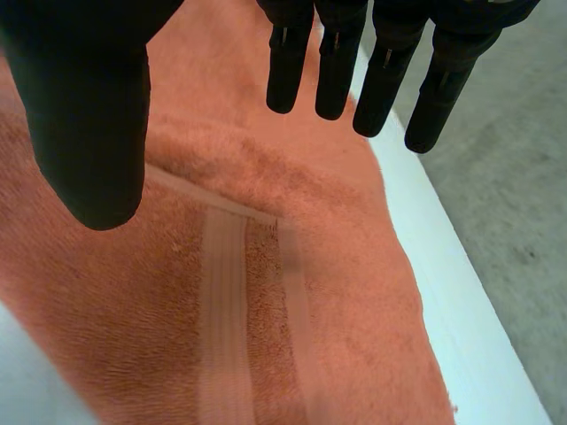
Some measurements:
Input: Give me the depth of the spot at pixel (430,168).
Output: Approximately 60.4 cm.
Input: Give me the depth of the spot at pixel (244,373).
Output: Approximately 18.6 cm.
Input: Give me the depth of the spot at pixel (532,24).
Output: Approximately 51.1 cm.
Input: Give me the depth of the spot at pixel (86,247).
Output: Approximately 17.0 cm.
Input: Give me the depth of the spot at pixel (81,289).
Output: Approximately 16.0 cm.
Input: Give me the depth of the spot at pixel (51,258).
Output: Approximately 16.0 cm.
